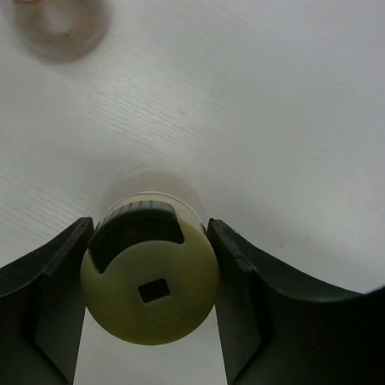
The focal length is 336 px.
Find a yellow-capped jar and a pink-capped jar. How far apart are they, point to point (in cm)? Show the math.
Yellow-capped jar: pixel (149, 296), depth ≈ 10.9 cm
Pink-capped jar: pixel (52, 12), depth ≈ 21.2 cm
Gap in the image plane ≈ 15.8 cm
Depth gap = 21.2 - 10.9 = 10.3 cm
Distance = sqrt(gap in the image plane^2 + depth gap^2) = sqrt(15.8^2 + 10.3^2) = 18.9 cm
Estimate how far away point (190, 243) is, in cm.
10.8
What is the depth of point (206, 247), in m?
0.109
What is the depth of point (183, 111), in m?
0.224
